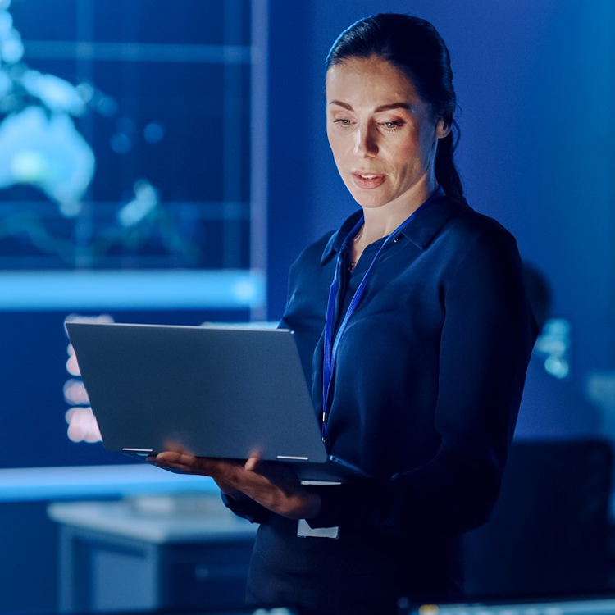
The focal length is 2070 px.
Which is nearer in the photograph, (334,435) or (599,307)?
(334,435)

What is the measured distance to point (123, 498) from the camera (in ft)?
25.3

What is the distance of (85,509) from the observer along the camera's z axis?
7027 mm

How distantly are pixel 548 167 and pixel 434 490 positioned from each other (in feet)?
19.6

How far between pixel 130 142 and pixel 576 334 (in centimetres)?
218

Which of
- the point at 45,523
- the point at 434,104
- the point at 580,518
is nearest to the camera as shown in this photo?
the point at 434,104

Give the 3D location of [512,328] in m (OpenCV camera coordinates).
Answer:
(0.27, 0.03, 2.77)

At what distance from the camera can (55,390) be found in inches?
304

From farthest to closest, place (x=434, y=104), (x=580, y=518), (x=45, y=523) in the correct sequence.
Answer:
1. (x=45, y=523)
2. (x=580, y=518)
3. (x=434, y=104)

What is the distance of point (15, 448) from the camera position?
765 cm

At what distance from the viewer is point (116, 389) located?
2639 mm

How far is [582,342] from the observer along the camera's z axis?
29.1ft

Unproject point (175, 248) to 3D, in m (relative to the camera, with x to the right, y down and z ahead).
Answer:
(-0.51, -0.23, 8.01)

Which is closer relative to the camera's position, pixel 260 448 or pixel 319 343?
pixel 260 448

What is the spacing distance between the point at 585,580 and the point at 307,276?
2999 millimetres

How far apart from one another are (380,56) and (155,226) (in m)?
4.97

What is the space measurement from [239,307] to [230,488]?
5149mm

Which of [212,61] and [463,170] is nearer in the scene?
[463,170]

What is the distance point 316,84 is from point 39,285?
14.1 feet

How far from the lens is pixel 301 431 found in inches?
99.1

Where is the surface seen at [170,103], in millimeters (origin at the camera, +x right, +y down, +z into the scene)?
(-522, -779, 7920)

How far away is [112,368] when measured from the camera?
261cm

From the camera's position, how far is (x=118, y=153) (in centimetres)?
793
